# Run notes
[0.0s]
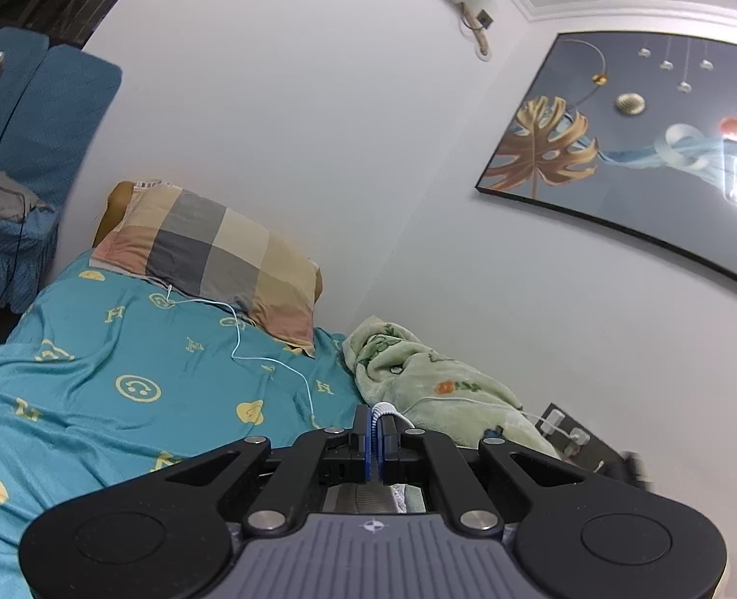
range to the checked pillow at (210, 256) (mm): 1001
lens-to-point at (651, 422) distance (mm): 635
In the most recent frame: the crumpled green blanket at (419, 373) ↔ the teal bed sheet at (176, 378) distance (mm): 511
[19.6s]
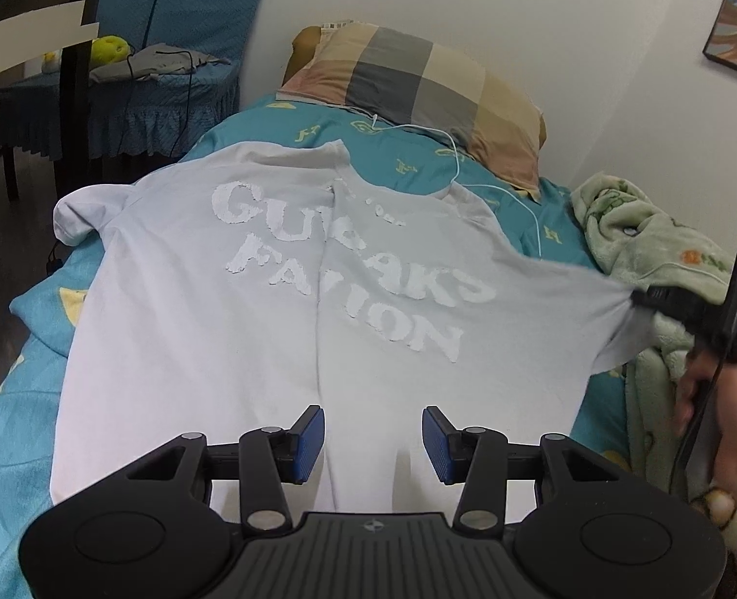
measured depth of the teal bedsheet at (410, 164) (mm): 641
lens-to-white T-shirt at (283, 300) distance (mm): 285
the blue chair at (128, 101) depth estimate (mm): 663
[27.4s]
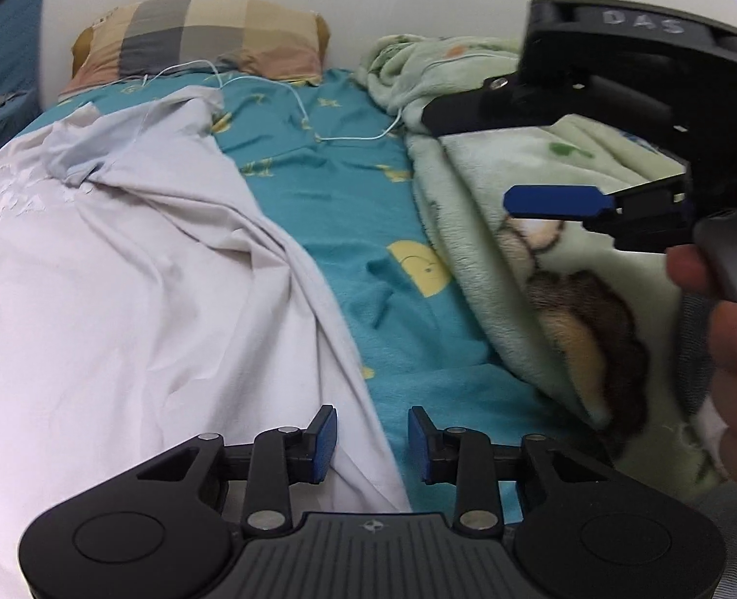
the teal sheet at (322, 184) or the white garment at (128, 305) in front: white garment
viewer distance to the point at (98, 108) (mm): 484
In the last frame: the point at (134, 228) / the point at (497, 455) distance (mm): 292
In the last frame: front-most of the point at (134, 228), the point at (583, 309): point at (583, 309)
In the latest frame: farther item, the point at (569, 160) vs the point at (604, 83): point at (569, 160)
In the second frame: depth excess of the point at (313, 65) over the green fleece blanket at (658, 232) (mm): 325
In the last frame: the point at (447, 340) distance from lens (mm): 284
